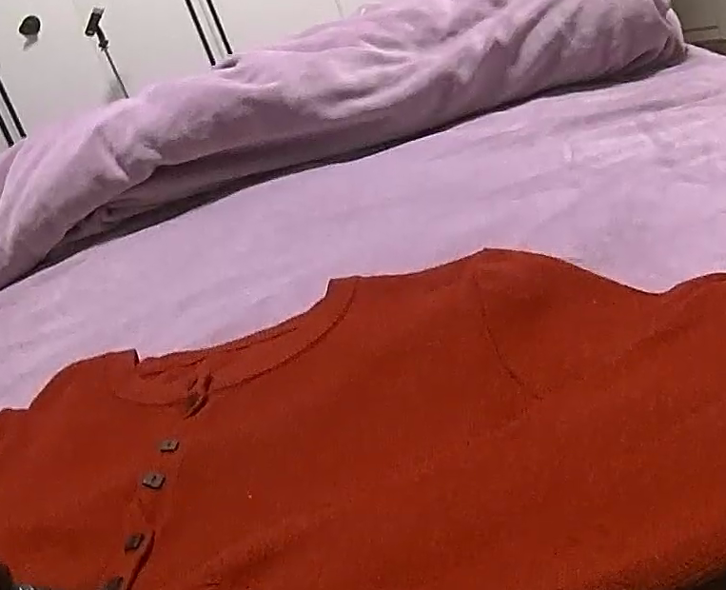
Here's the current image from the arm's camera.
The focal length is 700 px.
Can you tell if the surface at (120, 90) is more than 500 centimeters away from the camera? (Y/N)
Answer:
N.
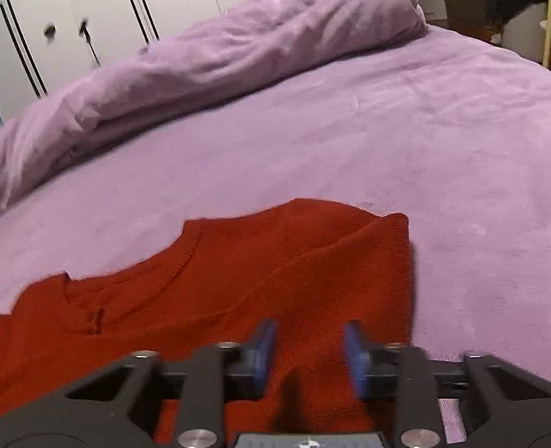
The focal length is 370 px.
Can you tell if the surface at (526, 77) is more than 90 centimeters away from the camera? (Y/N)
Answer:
N.
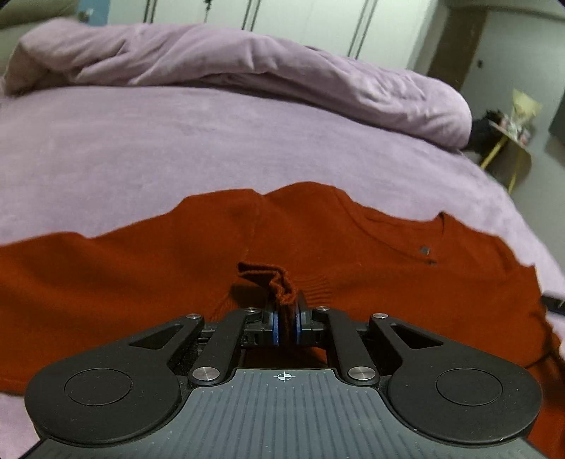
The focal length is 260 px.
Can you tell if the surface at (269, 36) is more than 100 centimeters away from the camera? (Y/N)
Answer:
N.
